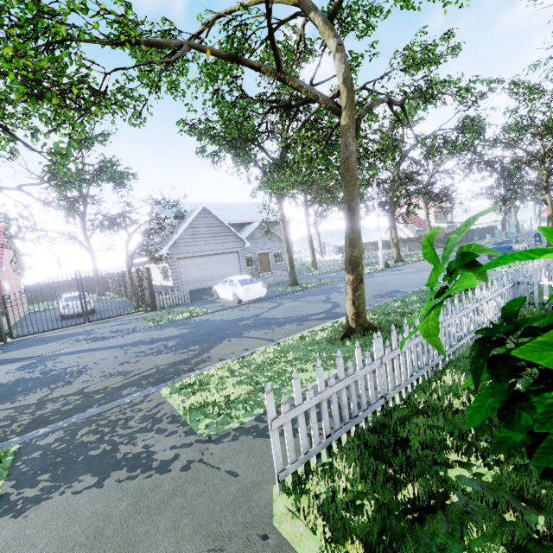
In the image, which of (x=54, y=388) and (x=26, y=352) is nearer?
(x=54, y=388)

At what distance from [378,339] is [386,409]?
96 centimetres

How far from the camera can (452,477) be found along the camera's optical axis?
9.26ft

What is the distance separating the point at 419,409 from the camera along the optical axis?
376cm

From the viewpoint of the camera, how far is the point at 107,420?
5090 mm

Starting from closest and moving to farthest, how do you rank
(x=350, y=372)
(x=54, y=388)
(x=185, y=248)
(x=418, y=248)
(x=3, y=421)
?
1. (x=350, y=372)
2. (x=3, y=421)
3. (x=54, y=388)
4. (x=185, y=248)
5. (x=418, y=248)

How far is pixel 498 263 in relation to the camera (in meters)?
2.02

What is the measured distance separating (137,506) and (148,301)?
53.2 ft

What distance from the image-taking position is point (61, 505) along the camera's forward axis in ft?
10.5

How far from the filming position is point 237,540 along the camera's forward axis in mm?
2518

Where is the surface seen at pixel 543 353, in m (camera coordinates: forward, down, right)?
(1.16, 0.33, 1.13)

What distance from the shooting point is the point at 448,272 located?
2.43 metres

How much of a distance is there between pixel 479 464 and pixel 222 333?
825cm

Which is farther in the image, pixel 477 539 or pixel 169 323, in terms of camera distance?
pixel 169 323

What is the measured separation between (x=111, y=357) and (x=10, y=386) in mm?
2381

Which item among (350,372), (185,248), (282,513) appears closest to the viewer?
(282,513)

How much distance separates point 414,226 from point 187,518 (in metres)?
53.2

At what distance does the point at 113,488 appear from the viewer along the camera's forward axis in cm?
333

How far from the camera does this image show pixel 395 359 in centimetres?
426

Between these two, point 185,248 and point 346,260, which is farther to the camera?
point 185,248

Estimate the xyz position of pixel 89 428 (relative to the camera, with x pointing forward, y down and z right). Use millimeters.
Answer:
(4906, 2691, -3319)

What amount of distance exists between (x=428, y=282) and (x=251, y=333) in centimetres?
796

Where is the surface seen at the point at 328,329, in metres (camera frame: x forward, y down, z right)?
(8.35, 1.61, 1.58)
